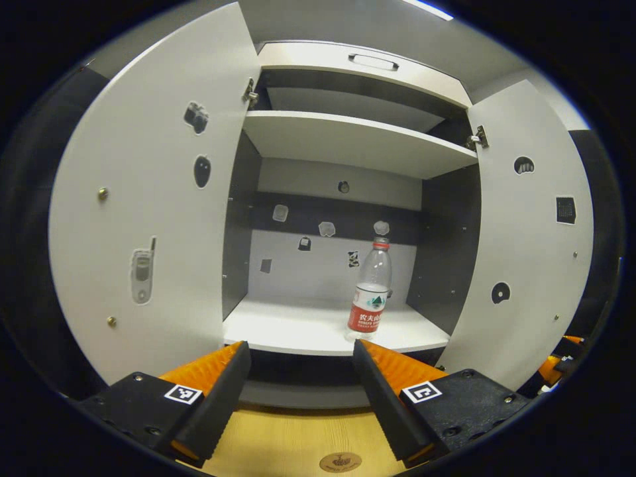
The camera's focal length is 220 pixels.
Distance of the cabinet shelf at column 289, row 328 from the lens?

about 40 centimeters

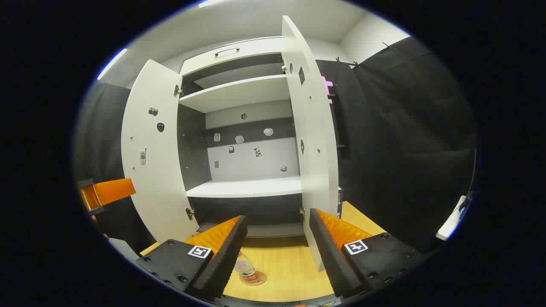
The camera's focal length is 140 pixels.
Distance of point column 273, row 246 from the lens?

about 52 centimeters

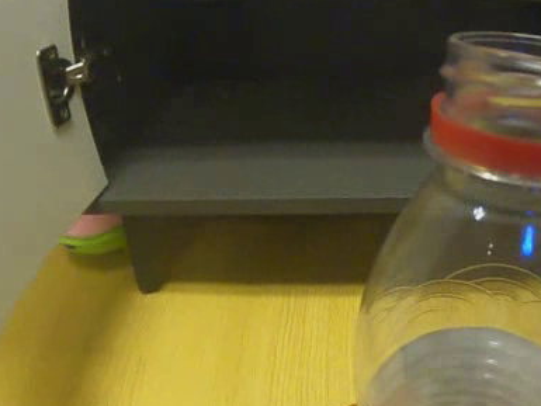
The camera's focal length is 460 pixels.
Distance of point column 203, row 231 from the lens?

about 51 centimeters

